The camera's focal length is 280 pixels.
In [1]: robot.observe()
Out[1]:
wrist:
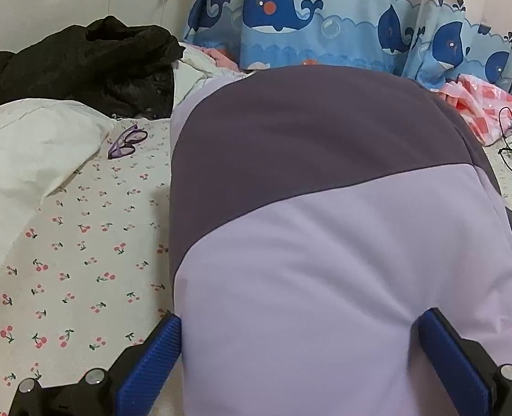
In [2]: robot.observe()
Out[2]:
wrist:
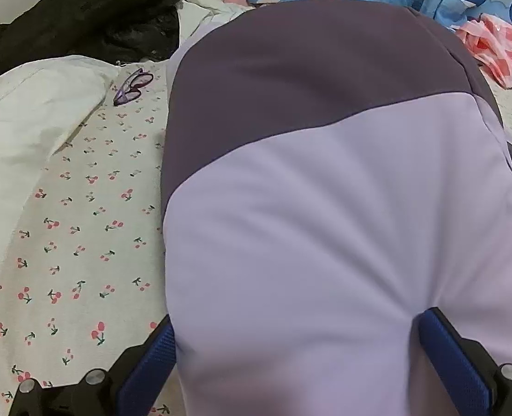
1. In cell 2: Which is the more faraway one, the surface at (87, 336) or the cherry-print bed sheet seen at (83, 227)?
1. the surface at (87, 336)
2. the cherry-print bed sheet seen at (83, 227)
2.
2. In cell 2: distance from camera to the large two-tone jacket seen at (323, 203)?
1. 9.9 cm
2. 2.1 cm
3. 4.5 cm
1.
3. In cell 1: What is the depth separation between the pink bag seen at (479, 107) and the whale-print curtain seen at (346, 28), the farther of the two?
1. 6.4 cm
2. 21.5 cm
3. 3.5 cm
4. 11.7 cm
2.
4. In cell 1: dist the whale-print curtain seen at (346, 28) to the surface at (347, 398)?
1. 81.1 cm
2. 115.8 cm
2.
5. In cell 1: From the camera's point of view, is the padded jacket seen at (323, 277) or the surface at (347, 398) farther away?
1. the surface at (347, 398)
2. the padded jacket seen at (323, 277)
2.
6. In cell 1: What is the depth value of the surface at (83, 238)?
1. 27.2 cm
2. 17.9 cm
1.
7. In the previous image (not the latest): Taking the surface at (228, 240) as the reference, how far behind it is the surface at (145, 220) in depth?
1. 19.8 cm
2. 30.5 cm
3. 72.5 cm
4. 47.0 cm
1.
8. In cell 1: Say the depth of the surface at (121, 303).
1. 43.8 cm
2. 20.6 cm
2.
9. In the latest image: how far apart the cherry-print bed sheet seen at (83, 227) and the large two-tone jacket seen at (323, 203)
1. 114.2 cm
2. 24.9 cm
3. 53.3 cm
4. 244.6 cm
2.
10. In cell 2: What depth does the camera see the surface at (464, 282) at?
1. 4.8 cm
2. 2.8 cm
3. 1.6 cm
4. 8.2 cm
4.
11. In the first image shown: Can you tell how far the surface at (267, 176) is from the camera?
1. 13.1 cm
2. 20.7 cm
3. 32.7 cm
1.
